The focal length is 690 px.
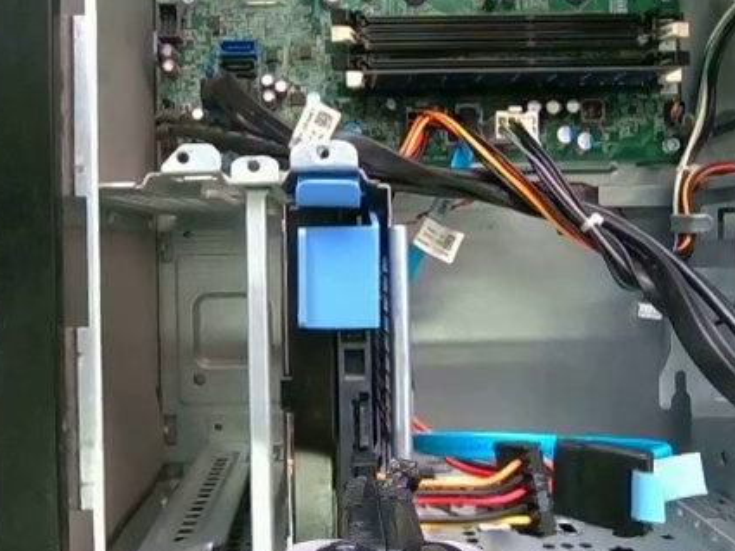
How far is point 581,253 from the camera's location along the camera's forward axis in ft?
1.13

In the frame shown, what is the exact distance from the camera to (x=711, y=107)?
32.1 centimetres

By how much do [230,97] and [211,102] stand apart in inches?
0.69

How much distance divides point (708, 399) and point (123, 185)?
0.24 m

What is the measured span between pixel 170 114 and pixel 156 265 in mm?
76

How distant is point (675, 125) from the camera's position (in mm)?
317

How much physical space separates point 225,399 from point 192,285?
57mm

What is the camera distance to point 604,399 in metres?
0.35

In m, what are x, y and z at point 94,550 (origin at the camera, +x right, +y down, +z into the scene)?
(-0.067, 0.067, 0.167)

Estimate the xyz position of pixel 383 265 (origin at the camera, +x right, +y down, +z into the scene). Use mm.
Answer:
(4, -3, 185)

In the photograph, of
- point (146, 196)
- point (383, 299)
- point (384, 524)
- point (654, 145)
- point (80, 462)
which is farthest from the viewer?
point (654, 145)

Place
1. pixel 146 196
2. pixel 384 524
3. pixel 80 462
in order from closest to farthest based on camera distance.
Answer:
pixel 384 524 < pixel 80 462 < pixel 146 196

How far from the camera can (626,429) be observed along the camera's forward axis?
348 mm

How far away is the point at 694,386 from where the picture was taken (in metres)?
0.29

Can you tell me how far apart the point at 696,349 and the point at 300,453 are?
0.13 m

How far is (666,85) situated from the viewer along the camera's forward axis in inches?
12.77

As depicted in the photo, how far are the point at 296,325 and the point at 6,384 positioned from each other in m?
0.07

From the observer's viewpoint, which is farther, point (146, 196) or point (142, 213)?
point (142, 213)

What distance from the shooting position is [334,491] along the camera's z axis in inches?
7.23

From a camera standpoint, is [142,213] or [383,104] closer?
[142,213]

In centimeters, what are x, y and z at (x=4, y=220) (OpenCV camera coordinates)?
(-8.5, -1.3, 15.5)

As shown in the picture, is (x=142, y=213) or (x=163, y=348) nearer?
(x=142, y=213)

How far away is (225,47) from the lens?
1.003 ft
